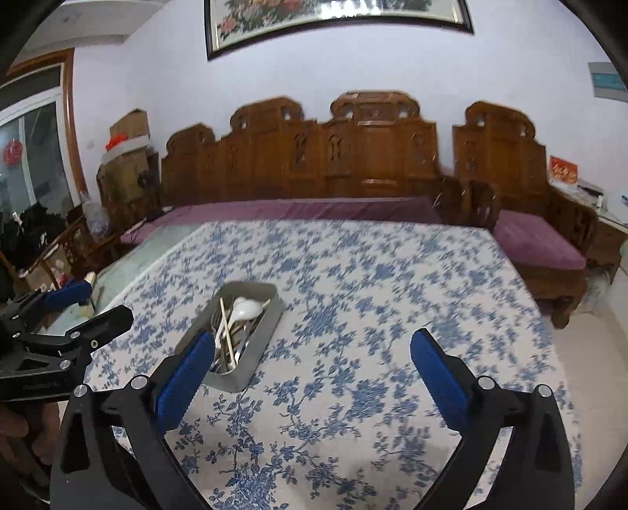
Quick one: depth of the tray at pixel (271, 314)?
=> 40.3 centimeters.
Quick one: depth of pixel (377, 100)?
=> 111.9 centimeters.
Quick one: depth of pixel (449, 292)?
=> 44.6 centimeters.
Quick one: depth of pixel (449, 266)?
=> 51.9 centimeters.
